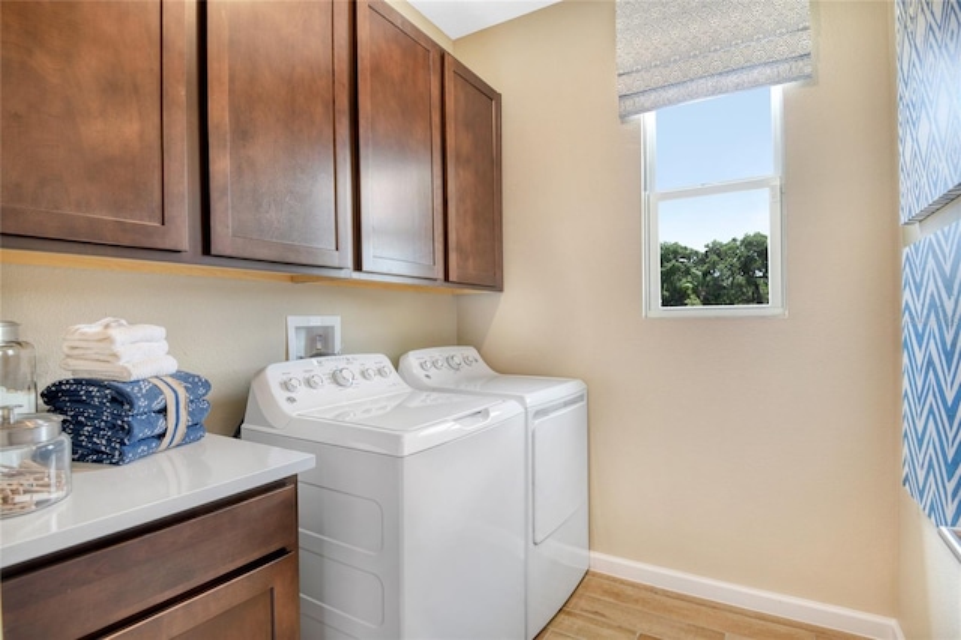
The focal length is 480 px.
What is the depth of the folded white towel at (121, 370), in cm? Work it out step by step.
Edge pixels: (68, 372), (178, 366)
True span ~ 25.5 cm
Apparent span = sqrt((178 - 68)**2 + (372 - 366)**2) = 110 px
Depth = focal length * true span / apparent span = 480 * 25.5 / 110 = 111.3 cm
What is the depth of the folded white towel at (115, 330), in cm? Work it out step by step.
Edge pixels: (67, 332), (166, 332)
True span ~ 23.3 cm
Apparent span = 166 - 67 = 99 px
Depth = focal length * true span / apparent span = 480 * 23.3 / 99 = 113.0 cm
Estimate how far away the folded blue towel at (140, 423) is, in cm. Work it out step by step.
Edge pixels: (63, 423), (209, 414)
True span ~ 32.3 cm
Apparent span = sqrt((209 - 63)**2 + (423 - 414)**2) = 146 px
Depth = focal length * true span / apparent span = 480 * 32.3 / 146 = 106.2 cm
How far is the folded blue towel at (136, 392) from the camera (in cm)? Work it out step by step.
Edge pixels: (42, 400), (211, 389)
True span ~ 38.0 cm
Apparent span = sqrt((211 - 42)**2 + (400 - 389)**2) = 169 px
Depth = focal length * true span / apparent span = 480 * 38.0 / 169 = 107.9 cm
